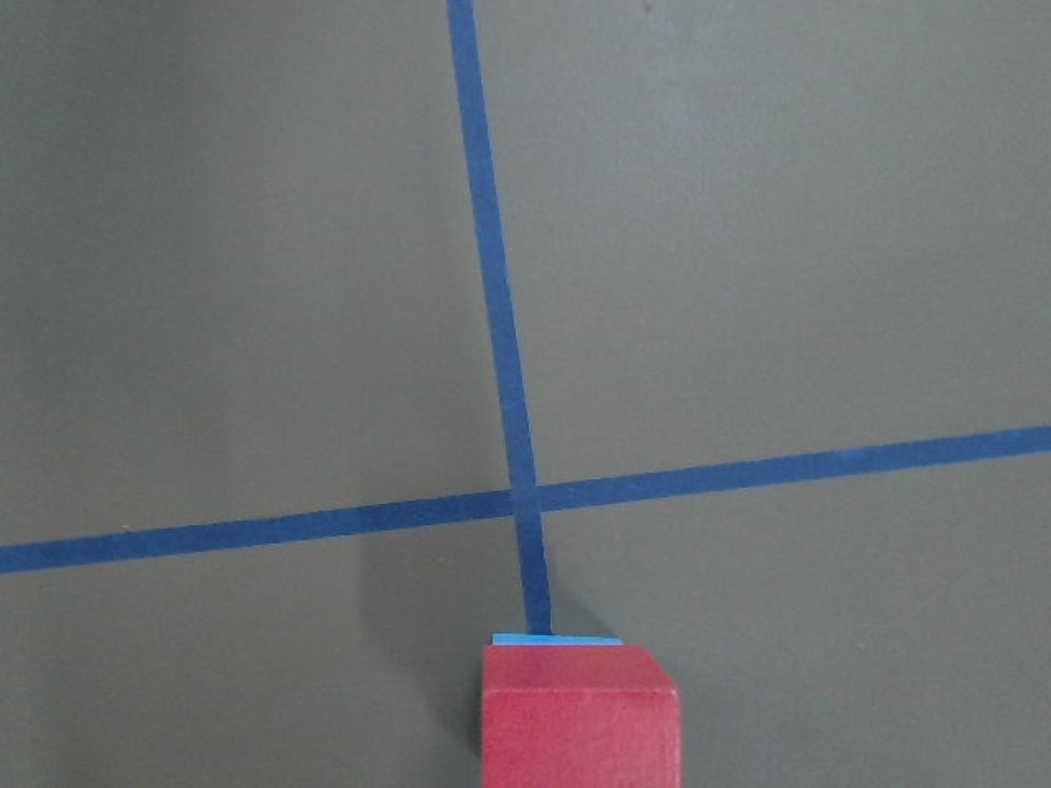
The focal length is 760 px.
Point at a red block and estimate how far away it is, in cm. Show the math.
Position in the image: (575, 714)
Opposite edges: (483, 716), (679, 716)
Apparent span = 679 - 483 = 196 px
True span ~ 4.9 cm
Distance = focal length * true span / apparent span = 760 * 4.9 / 196 = 19.0 cm
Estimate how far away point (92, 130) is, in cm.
29.2
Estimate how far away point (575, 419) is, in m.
0.291
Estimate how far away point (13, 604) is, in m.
0.279
